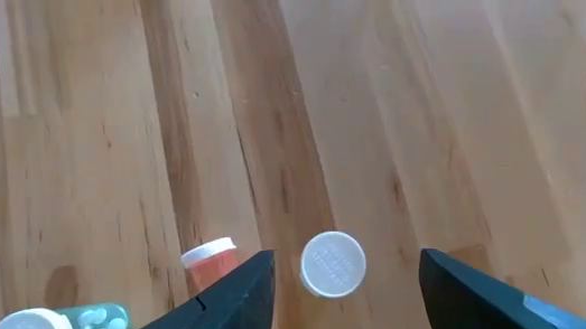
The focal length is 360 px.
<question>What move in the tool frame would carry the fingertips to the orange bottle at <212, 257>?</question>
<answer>6.7 centimeters to the left; 3.8 centimeters down; 7.2 centimeters forward.</answer>
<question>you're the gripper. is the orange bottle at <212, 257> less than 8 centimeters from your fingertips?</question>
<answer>No.</answer>
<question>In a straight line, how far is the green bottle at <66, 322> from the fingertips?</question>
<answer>11.7 centimeters.</answer>
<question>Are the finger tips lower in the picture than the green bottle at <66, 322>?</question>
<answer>No.</answer>
